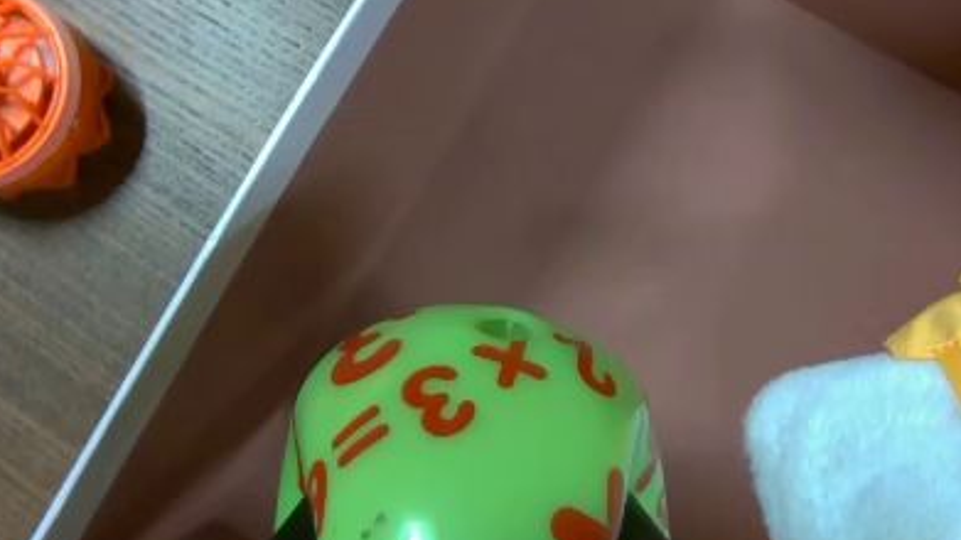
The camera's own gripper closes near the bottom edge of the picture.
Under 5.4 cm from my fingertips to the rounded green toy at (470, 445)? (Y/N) Y
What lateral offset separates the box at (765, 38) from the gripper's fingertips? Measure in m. right 0.071 m
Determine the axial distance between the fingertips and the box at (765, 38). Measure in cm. ~13.6 cm
